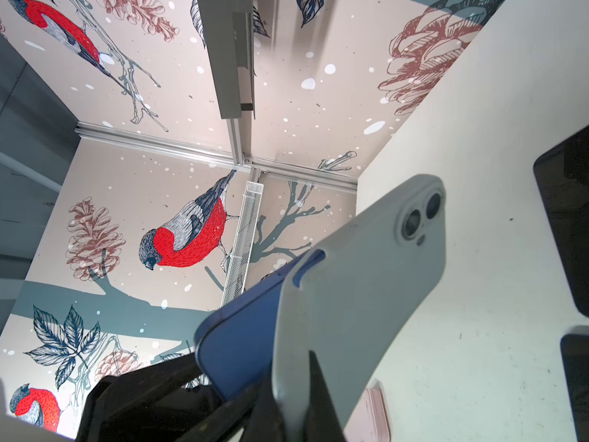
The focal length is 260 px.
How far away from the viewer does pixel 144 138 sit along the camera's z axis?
84.5 centimetres

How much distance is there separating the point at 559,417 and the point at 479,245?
16.8cm

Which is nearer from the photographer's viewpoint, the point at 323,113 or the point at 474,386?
the point at 474,386

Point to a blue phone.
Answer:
[241,333]

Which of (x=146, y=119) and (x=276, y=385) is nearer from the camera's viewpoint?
(x=276, y=385)

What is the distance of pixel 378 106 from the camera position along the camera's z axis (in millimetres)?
595

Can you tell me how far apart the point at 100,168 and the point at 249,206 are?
0.504m

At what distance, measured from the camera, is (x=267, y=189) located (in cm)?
89.4

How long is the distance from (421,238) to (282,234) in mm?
718

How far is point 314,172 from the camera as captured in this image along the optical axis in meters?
0.901

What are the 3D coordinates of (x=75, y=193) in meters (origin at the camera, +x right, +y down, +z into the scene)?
(-0.688, -0.080, 0.799)

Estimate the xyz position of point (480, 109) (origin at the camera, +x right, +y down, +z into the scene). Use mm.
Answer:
(267, -149, 368)

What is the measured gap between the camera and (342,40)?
0.471 m

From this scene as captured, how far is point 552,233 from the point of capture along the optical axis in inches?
9.59

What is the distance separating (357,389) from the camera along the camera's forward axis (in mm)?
143

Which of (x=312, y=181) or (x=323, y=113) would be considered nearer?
(x=323, y=113)

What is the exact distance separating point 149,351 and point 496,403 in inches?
31.06

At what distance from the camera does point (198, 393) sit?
0.488 ft
